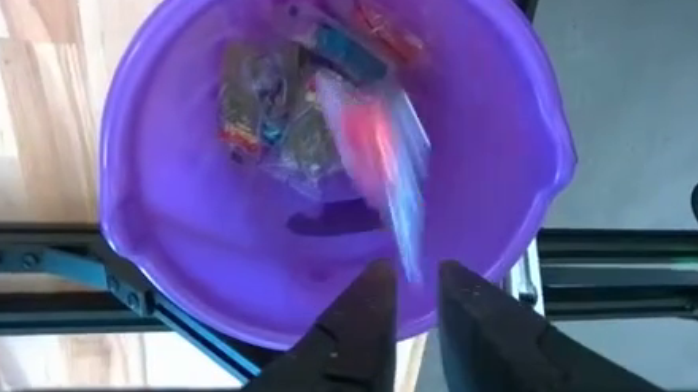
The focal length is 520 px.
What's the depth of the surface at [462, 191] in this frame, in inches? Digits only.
9.5
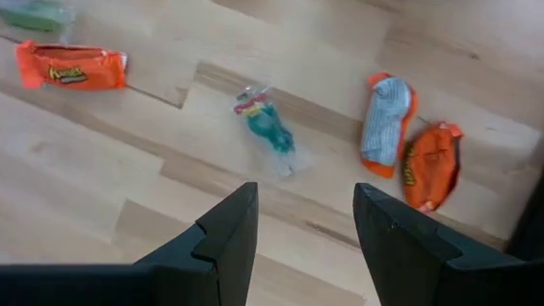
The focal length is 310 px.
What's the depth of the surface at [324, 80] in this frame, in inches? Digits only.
9.4
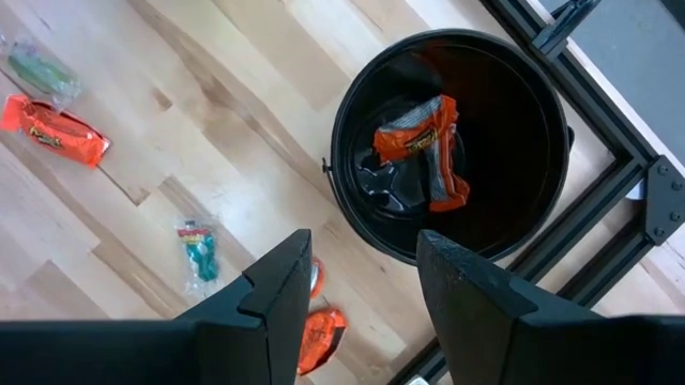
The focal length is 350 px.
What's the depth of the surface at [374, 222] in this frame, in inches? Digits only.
10.3
